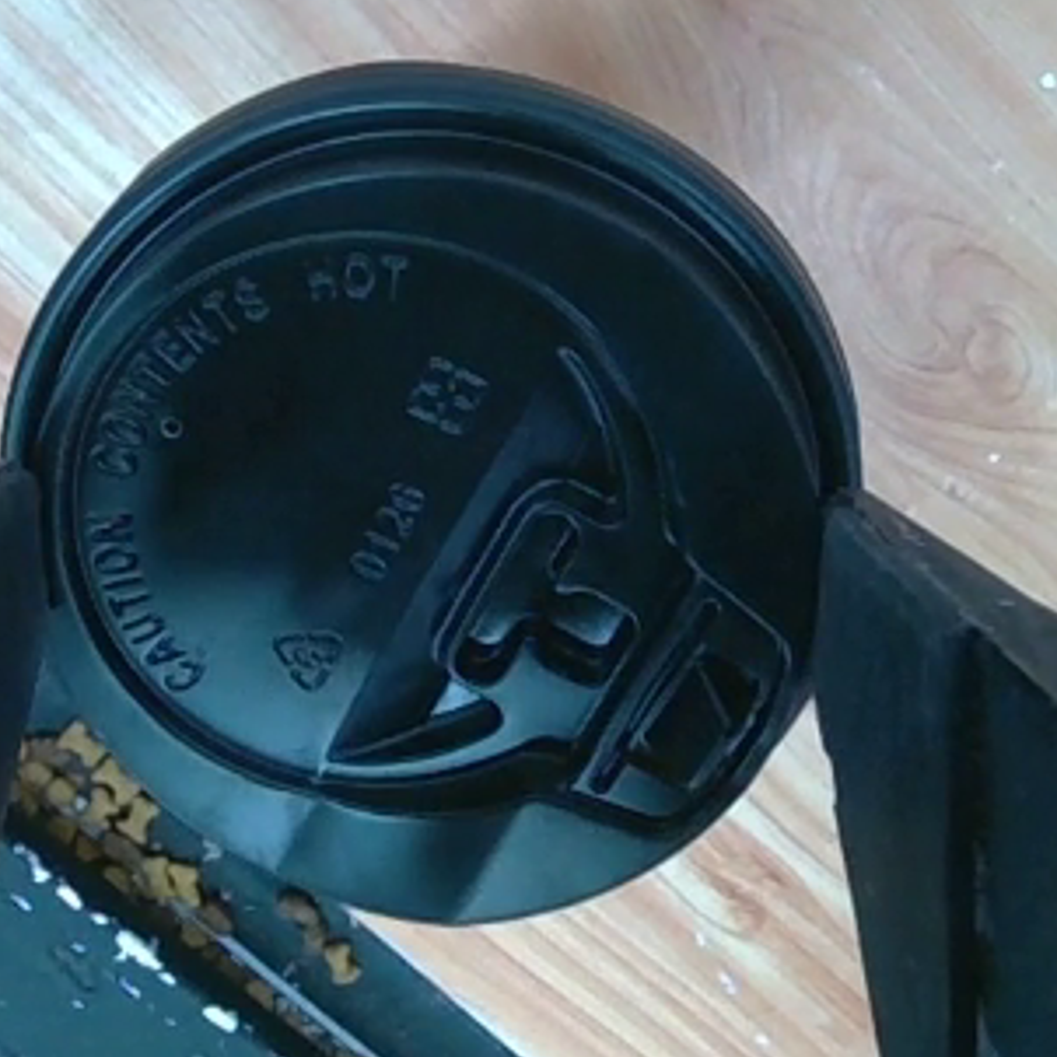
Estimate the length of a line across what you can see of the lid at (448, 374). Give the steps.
Real size ≈ 8.4 cm
Edges: (329, 895), (516, 80)
Size in pixels = √((516 - 329)² + (895 - 80)²) = 836 px
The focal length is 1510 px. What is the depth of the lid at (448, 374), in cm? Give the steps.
Distance from the camera = focal length × real size / size in pixels = 1510 × 8.4 / 836 = 15.2 cm
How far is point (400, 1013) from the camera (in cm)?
32.1
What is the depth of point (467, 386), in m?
0.140
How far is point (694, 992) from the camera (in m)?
0.305
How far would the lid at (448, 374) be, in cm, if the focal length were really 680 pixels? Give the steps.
Distance from the camera = focal length × real size / size in pixels = 680 × 8.4 / 836 = 6.8 cm
